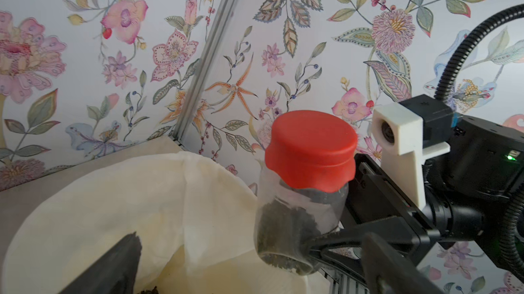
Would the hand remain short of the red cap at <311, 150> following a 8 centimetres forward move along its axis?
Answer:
No.
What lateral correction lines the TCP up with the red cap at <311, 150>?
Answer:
Right: 1.5 inches.
